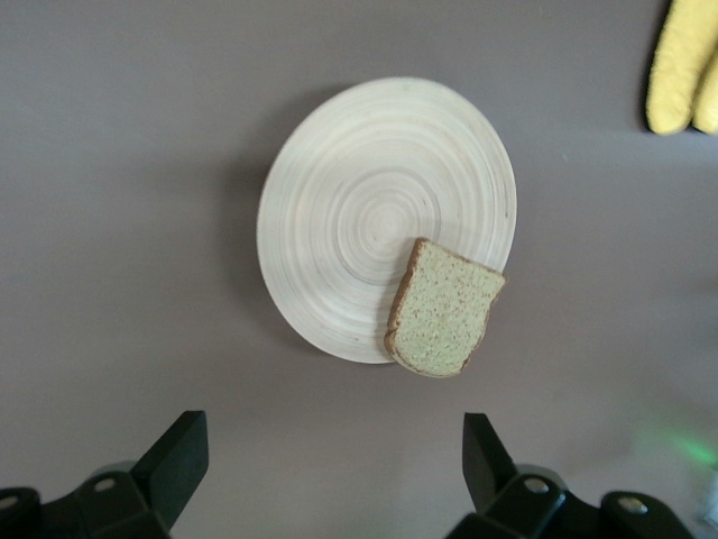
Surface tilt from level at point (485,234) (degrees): 16
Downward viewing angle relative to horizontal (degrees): 62
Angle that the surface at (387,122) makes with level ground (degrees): 17
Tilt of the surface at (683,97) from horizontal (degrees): 1
